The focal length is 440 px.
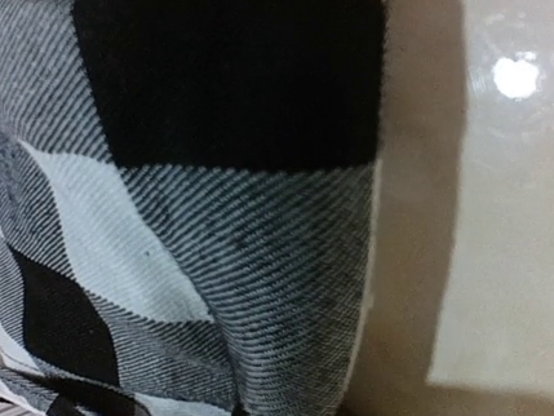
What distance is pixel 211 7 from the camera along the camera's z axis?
0.138 ft

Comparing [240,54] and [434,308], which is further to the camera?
[434,308]

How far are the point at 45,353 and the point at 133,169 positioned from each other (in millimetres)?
100

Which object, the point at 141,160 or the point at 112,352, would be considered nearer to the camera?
the point at 141,160

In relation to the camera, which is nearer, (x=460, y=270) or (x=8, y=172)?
(x=460, y=270)

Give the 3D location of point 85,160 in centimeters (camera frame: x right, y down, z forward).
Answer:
(-2.6, -0.6, 5.6)

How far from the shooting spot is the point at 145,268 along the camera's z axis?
7.4 cm

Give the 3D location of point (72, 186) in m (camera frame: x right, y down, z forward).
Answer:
(-0.032, -0.003, 0.065)

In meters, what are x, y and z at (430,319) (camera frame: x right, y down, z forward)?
(0.025, 0.019, 0.068)

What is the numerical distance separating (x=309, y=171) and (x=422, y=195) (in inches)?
1.01

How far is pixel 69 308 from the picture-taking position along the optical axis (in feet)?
0.340

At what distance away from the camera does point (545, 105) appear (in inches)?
1.85

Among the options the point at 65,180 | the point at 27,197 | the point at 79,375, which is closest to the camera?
the point at 65,180

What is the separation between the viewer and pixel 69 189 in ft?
0.220

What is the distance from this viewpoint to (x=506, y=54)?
49 millimetres

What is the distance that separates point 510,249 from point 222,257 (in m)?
0.039

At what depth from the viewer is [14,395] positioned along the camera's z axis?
14.0 centimetres

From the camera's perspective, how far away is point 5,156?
3.57 inches

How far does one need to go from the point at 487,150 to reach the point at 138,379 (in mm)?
97

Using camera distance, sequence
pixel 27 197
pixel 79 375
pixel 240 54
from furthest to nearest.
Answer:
pixel 79 375 > pixel 27 197 > pixel 240 54

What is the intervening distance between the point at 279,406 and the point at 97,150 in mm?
44

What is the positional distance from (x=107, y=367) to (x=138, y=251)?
0.190ft

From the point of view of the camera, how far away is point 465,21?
5.1 centimetres
